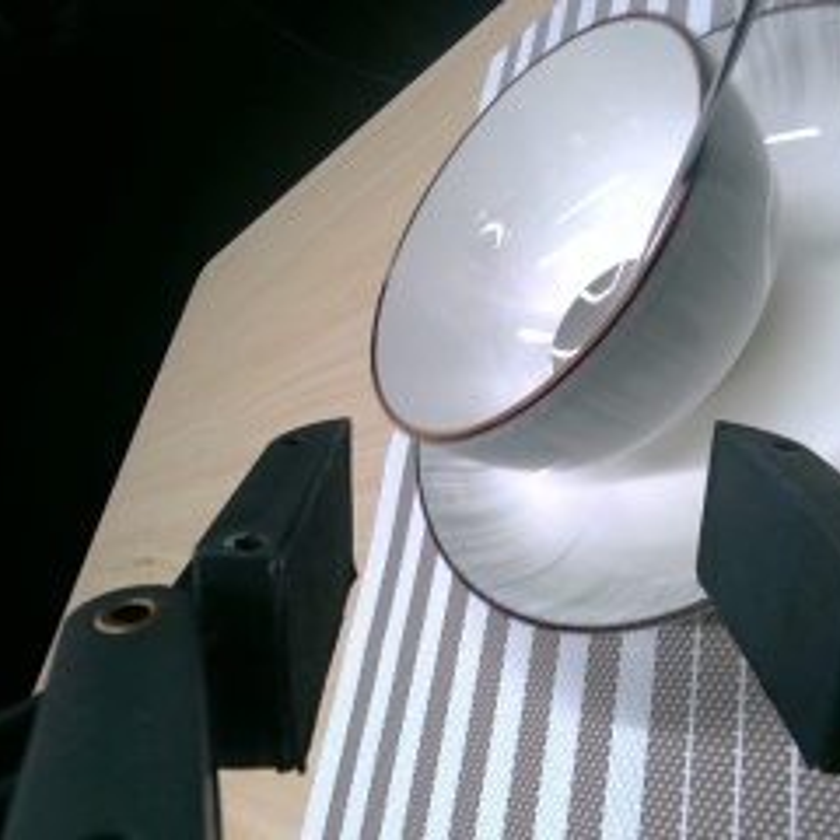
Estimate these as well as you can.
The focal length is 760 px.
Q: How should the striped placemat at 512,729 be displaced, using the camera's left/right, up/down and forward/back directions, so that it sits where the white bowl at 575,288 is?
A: right 2.1 cm / up 13.1 cm / forward 1.5 cm
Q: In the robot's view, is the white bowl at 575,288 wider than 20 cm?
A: no
